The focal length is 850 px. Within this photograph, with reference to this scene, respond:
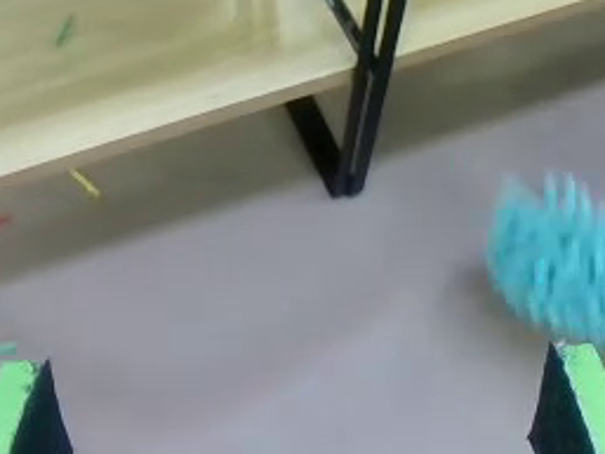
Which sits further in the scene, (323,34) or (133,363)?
(133,363)

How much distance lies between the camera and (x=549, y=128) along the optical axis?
665 mm

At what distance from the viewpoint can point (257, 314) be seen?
584mm

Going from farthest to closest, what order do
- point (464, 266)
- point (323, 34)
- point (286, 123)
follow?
point (286, 123) → point (464, 266) → point (323, 34)

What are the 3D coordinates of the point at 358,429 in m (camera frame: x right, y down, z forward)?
(0.037, 0.134, 0.555)

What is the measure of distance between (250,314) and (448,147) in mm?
202

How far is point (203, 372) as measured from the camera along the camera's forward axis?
1.851 ft

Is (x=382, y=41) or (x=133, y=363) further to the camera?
(x=133, y=363)

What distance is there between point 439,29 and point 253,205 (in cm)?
19.7

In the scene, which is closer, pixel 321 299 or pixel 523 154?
pixel 321 299

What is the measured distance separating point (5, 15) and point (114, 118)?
0.347 feet

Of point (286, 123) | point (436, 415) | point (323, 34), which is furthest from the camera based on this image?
point (286, 123)

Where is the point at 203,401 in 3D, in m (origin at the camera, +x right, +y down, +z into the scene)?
(-0.065, 0.116, 0.555)

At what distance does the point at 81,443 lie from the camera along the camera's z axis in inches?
21.13

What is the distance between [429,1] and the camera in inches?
19.97

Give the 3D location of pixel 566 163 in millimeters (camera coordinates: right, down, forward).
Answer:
(208, -48, 652)

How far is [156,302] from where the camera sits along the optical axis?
582mm

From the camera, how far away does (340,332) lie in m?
0.582

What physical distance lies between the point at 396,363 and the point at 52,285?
243mm

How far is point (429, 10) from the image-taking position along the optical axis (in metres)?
0.505

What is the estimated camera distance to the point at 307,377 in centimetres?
56.7

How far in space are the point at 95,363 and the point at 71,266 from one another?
0.241 ft

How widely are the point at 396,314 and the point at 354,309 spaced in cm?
3.0
